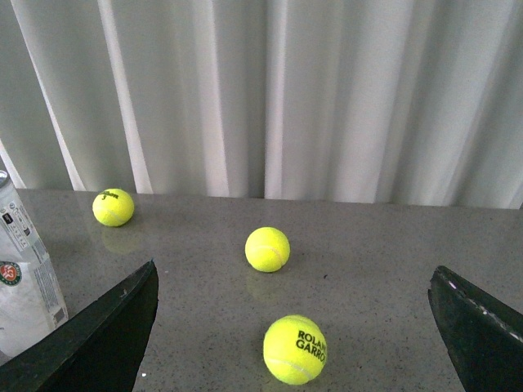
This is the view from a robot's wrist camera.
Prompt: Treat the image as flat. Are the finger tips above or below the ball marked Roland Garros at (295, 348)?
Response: above

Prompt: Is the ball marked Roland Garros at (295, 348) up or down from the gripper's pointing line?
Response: down

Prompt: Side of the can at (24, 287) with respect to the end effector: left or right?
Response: left

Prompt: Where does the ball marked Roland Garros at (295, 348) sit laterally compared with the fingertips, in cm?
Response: right: 2.5

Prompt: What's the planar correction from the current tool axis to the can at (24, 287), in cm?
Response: left: 24.4; down: 16.6

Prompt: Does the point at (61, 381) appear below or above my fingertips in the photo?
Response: below

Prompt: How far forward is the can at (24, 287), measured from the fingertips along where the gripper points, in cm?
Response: 15.7

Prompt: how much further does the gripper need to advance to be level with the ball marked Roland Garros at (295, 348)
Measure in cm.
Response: 12.7

